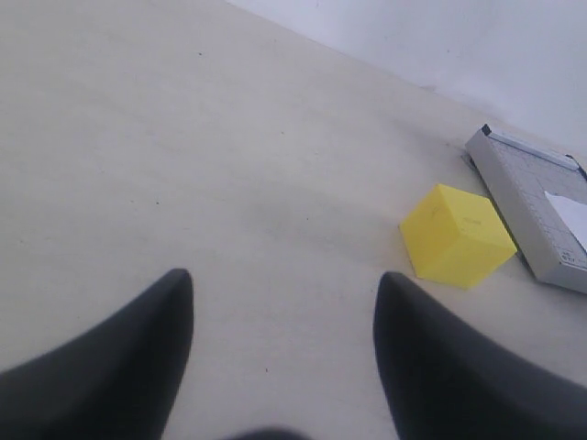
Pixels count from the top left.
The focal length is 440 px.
the spot at [570, 80] camera range: 705 millimetres.
the white paper located at [570, 207] camera distance: 533 millimetres.
range to the spot at [276, 64]: 548 millimetres.
